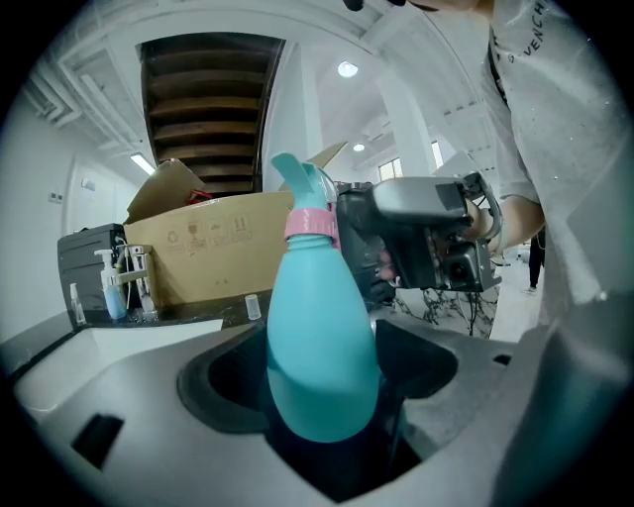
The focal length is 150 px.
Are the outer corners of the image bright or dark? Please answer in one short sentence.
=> The outer corners of the image are dark.
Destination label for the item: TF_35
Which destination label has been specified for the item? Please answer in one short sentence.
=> The specified destination label is TF_35.
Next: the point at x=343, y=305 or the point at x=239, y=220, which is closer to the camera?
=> The point at x=343, y=305
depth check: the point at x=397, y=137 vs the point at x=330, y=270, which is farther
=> The point at x=397, y=137
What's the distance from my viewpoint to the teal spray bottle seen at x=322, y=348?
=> 0.061 m
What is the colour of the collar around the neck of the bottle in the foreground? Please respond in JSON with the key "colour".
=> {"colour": "pink"}
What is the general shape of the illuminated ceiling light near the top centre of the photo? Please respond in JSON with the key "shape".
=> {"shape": "round"}
